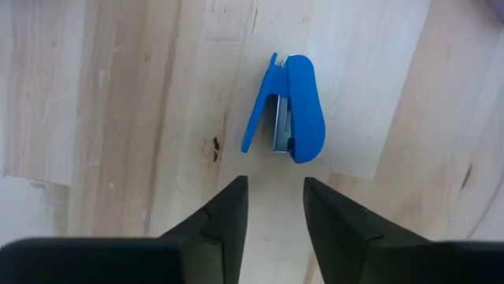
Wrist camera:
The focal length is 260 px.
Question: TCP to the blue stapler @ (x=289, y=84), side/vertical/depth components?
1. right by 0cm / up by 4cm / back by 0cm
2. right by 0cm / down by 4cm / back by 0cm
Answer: 1

